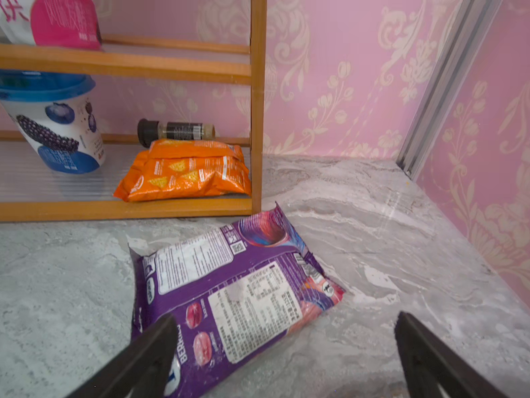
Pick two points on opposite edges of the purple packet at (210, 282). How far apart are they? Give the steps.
True size ≈ 11.4 cm
Edges: (182, 241), (258, 353)
Apparent size = sqrt((258 - 182)^2 + (353 - 241)^2) = 135 px
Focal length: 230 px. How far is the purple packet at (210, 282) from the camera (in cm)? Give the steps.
Distance = focal length * true size / apparent size = 230 * 11.4 / 135 = 19.4 cm
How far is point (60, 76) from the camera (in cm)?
23.6
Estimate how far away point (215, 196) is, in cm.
27.9
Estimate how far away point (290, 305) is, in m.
0.17
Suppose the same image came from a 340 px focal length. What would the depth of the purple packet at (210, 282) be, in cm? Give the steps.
Distance = focal length * true size / apparent size = 340 * 11.4 / 135 = 28.7 cm
